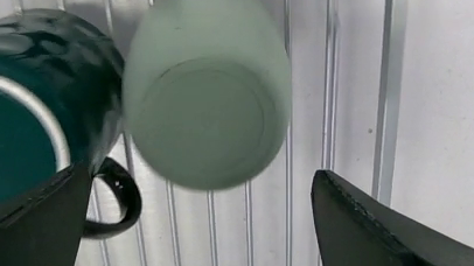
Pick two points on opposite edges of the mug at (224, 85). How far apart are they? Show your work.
True span ≈ 5.7 cm
Edge pixels: (124, 85), (290, 85)
Apparent span = 290 - 124 = 166 px
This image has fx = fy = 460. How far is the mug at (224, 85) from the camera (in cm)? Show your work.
Distance = focal length × true span / apparent span = 460 × 5.7 / 166 = 15.8 cm
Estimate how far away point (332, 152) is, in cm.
32.3
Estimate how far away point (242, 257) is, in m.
0.354
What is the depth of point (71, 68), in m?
0.188
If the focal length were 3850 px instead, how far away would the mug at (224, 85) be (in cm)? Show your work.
Distance = focal length × true span / apparent span = 3850 × 5.7 / 166 = 132.2 cm
